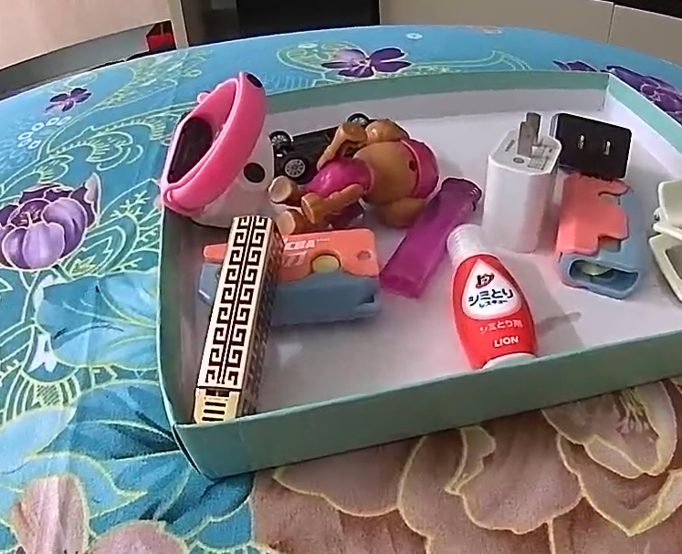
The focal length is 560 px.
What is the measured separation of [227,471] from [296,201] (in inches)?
4.69

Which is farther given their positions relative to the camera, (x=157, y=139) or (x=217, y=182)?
(x=157, y=139)

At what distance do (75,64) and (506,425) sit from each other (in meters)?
1.794

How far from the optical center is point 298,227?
23.3cm

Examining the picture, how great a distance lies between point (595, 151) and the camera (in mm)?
249

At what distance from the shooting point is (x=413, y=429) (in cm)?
17.5

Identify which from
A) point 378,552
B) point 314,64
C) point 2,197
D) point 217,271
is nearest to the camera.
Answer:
point 378,552

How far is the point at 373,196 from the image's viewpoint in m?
0.249

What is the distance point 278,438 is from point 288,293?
6.2 cm

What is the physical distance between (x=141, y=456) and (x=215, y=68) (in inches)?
13.74

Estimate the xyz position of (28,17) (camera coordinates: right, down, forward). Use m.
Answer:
(-0.840, -0.783, 1.278)

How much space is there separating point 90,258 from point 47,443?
0.116m

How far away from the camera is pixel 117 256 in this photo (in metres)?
0.268

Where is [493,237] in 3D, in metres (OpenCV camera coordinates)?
(0.068, -0.020, 0.248)

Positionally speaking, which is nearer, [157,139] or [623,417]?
[623,417]

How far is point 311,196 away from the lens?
0.743 ft

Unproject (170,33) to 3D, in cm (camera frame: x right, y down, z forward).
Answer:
(-46.1, -71.0, 142.6)

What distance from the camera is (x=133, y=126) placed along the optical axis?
37.6 centimetres

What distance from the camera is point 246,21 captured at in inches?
49.81

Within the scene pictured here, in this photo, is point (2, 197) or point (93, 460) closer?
point (93, 460)

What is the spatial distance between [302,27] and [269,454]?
1319 mm

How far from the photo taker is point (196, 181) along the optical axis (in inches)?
8.79

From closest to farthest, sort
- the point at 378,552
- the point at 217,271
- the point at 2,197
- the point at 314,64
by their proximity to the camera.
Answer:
the point at 378,552 → the point at 217,271 → the point at 2,197 → the point at 314,64
